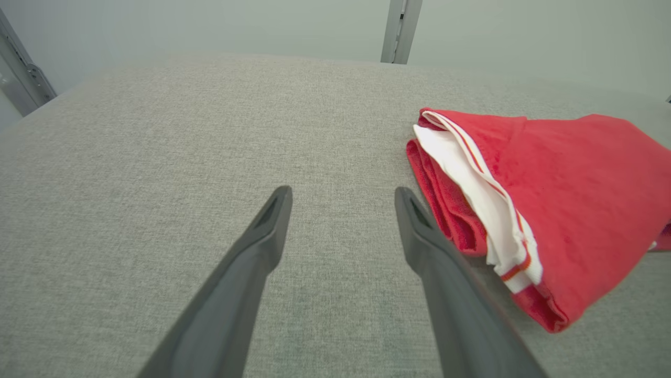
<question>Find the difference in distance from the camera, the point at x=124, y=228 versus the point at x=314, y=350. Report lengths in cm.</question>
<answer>3.3 centimeters</answer>
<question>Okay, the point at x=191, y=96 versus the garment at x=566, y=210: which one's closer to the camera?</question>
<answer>the garment at x=566, y=210</answer>
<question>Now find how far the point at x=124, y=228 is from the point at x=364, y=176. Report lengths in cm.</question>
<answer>17.2 centimeters</answer>
